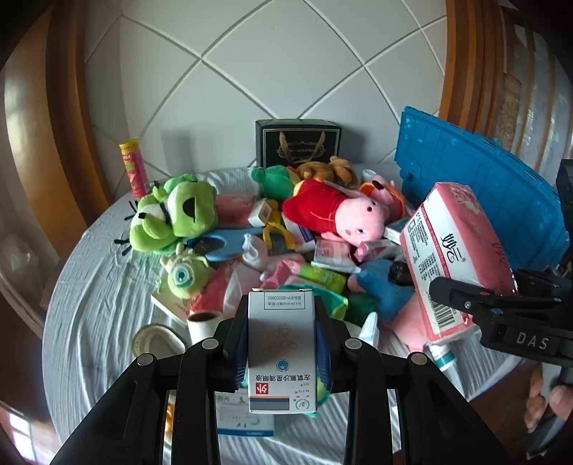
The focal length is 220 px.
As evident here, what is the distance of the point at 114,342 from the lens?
0.901 ft

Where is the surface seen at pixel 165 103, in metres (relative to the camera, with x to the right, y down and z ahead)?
(-0.403, -0.475, 0.561)

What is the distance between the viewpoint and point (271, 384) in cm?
8.7

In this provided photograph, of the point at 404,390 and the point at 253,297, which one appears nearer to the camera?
the point at 404,390

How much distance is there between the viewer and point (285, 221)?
0.398 meters

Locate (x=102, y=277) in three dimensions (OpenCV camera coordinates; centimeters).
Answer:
(-41.3, 7.6, 37.6)

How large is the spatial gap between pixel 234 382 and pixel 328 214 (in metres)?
0.314

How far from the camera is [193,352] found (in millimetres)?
70

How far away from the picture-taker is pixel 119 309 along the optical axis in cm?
32.6

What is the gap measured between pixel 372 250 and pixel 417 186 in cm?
31.3

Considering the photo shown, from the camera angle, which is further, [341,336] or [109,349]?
[109,349]

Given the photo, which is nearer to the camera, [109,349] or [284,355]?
[284,355]

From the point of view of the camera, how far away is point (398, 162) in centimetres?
54.9

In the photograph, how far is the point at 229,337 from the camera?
0.272 ft

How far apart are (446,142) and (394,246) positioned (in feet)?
0.966

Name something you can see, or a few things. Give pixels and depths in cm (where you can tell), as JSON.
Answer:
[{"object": "blue crate", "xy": [480, 186]}, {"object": "white medicine box", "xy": [281, 352], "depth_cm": 9.4}, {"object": "white cloth", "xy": [89, 304]}, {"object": "green frog plush", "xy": [172, 214], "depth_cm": 32.0}, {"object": "pink pig plush", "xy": [343, 214], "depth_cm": 33.5}, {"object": "red tube can", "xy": [133, 168]}]

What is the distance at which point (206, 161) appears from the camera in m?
0.748

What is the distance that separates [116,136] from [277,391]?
88.8 centimetres
